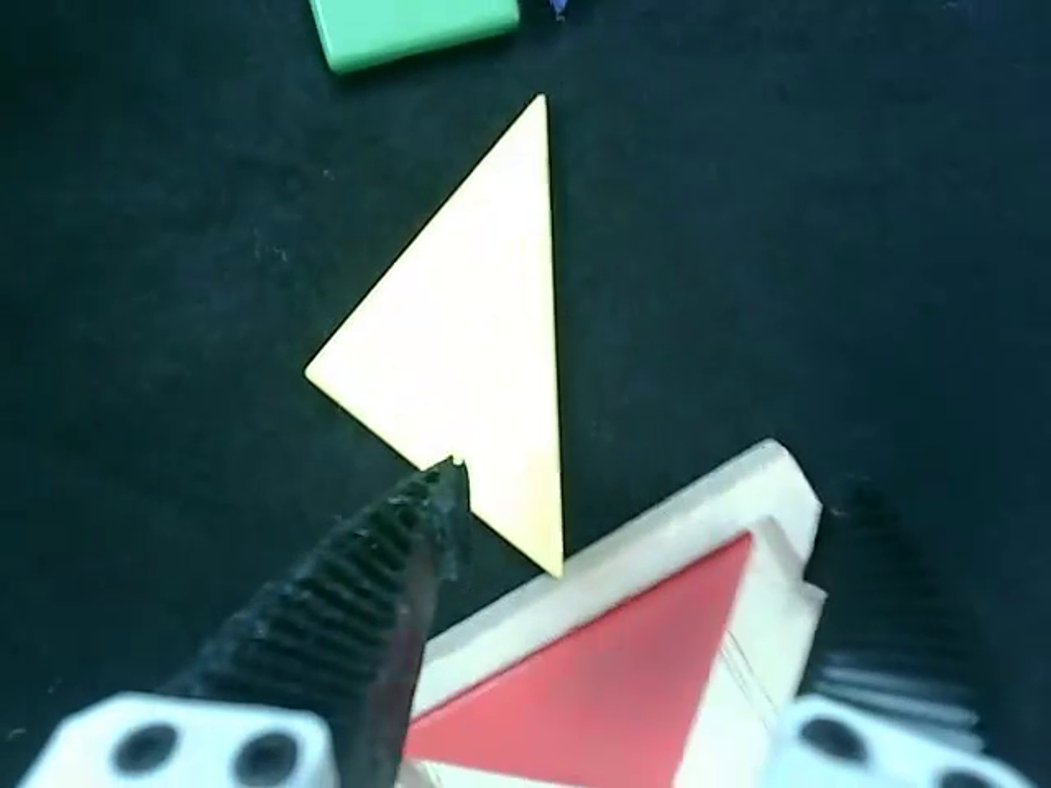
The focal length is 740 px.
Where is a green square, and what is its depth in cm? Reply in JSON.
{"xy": [411, 30], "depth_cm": 13.2}
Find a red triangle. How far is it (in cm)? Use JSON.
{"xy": [608, 688], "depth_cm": 16.5}
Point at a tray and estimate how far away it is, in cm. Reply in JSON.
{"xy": [723, 509], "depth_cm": 16.0}
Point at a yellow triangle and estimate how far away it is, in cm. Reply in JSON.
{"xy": [467, 345], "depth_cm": 14.9}
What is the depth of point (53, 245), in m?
0.143
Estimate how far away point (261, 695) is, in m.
0.080
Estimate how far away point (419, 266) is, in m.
0.144
